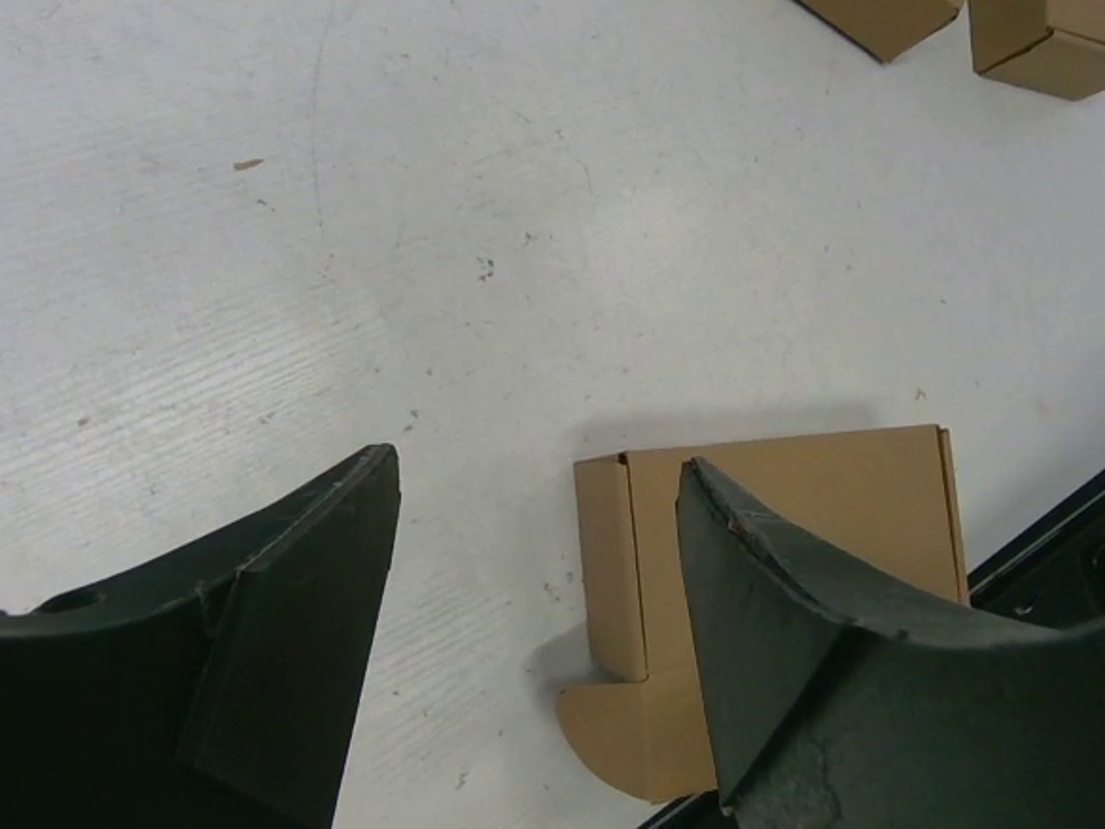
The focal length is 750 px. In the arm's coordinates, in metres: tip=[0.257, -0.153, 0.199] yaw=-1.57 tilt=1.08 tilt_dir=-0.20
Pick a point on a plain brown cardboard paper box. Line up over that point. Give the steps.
Plain brown cardboard paper box: pixel (869, 489)
Going straight down, the gripper lands at: (402, 486)
Offset right in the picture ≈ 0.207 m
Offset up in the picture ≈ 0.001 m
Picture right, in the arm's axes = (cos(yaw), sin(yaw)) = (cos(-1.57), sin(-1.57)) = (0.001, -1.000)
Picture up, in the arm's axes = (-sin(yaw), cos(yaw)) = (1.000, 0.001)
Move = offset right × picture right + offset up × picture up = 0.207 × (0.001, -1.000) + 0.001 × (1.000, 0.001) = (0.001, -0.207) m
New position = tip + move = (0.257, -0.153) + (0.001, -0.207) = (0.258, -0.360) m
Length of the move = √(0.001² + (-0.207)²) = 0.207 m
Lined up before the move (within 0.02 m)? 0.207 ≥ 0.02, so no
